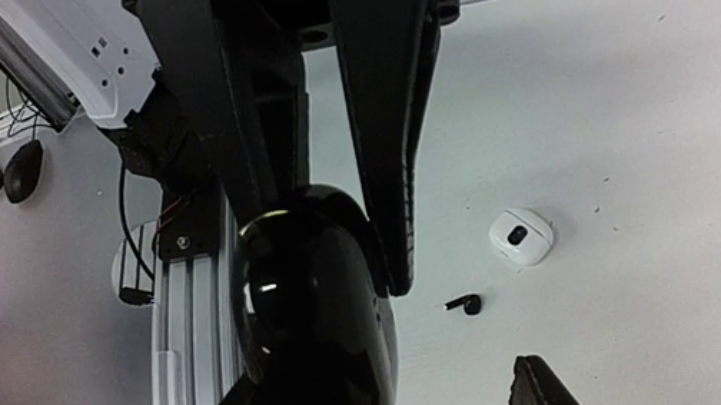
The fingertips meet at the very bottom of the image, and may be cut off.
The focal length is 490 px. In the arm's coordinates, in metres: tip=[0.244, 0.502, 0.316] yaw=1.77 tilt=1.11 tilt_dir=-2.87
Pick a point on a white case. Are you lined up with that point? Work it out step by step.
White case: pixel (522, 235)
Spot straight below the gripper: (397, 387)
Offset right in the picture ≈ 0.070 m
Offset up in the picture ≈ 0.163 m
Picture right, in the arm's axes = (cos(yaw), sin(yaw)) = (cos(1.77), sin(1.77)) = (-0.198, 0.980)
Picture up, in the arm's axes = (-sin(yaw), cos(yaw)) = (-0.980, -0.198)
Move = offset right × picture right + offset up × picture up = 0.070 × (-0.198, 0.980) + 0.163 × (-0.980, -0.198) = (-0.174, 0.036) m
Goal = tip + move = (0.244, 0.502) + (-0.174, 0.036) = (0.070, 0.538) m
Distance to move = √((-0.174)² + 0.036²) = 0.178 m
Lined up (within 0.02 m)? 0.178 ≥ 0.02, so no
